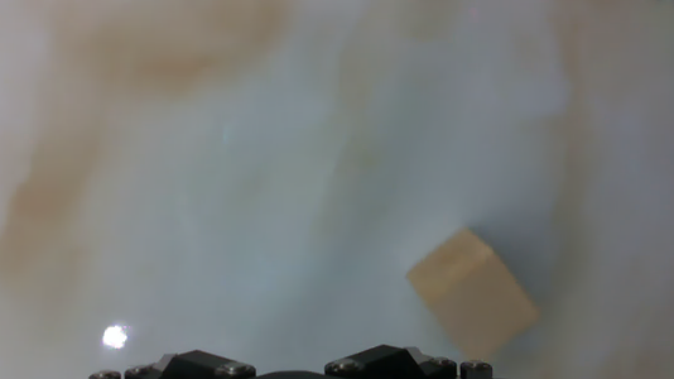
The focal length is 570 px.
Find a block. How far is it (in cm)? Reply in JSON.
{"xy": [471, 293], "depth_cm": 38.0}
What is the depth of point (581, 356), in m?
0.463
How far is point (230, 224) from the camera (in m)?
0.425
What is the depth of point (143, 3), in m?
0.388
